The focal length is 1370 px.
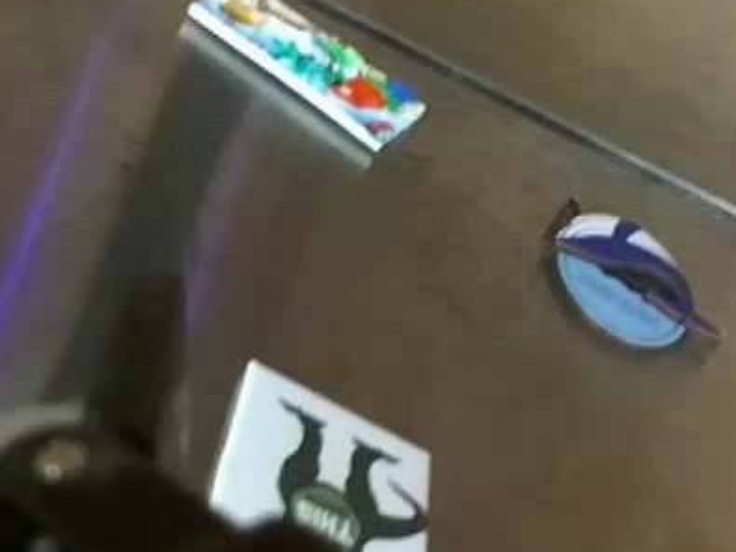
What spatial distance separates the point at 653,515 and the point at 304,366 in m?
0.109

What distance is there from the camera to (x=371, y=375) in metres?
0.381

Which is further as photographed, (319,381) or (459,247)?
(459,247)

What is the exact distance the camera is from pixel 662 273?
0.491m

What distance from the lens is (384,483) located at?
35.1 centimetres

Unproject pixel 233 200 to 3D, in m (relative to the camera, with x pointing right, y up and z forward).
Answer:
(-0.040, 0.023, 0.407)

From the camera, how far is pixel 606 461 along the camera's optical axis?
40.2cm

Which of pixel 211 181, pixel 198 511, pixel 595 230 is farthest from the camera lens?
pixel 595 230

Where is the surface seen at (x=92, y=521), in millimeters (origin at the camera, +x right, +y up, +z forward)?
(-22, -19, 108)

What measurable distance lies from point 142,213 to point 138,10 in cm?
11.0

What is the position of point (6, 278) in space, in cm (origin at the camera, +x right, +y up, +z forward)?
(-9.0, -0.1, 33.6)

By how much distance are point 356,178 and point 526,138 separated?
10.6cm

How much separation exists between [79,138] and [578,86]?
0.268 m

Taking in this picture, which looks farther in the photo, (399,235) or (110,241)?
(399,235)

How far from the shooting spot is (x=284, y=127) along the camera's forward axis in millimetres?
452

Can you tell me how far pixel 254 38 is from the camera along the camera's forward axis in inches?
18.62

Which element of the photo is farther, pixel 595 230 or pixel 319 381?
pixel 595 230

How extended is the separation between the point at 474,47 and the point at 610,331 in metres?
0.166

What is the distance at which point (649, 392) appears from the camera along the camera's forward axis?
1.449 ft

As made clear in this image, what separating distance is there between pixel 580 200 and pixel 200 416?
8.91 inches

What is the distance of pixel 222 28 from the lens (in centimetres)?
47.0

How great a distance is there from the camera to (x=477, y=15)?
1.958 ft

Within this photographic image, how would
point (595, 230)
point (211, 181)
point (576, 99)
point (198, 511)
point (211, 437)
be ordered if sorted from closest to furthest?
point (198, 511)
point (211, 437)
point (211, 181)
point (595, 230)
point (576, 99)
